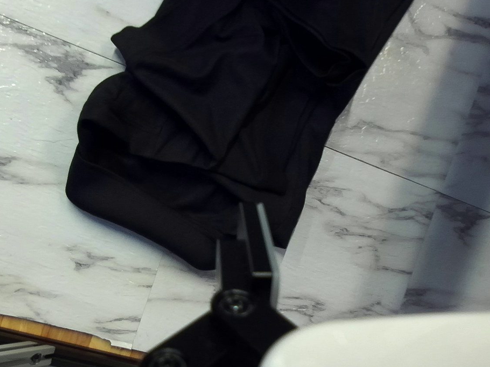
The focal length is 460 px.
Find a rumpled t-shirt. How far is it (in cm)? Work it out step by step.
Location: (208, 114)
Opposite edges: (129, 27), (330, 131)
Span in pixels = √((330 - 129)² + (131 - 27)²) = 226 px
Physical span ≈ 23.4 cm
Distance = focal length × physical span / span in pixels = 460 × 23.4 / 226 = 47.6 cm
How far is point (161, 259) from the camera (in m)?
0.49
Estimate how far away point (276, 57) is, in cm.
45.8
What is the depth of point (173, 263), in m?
0.49
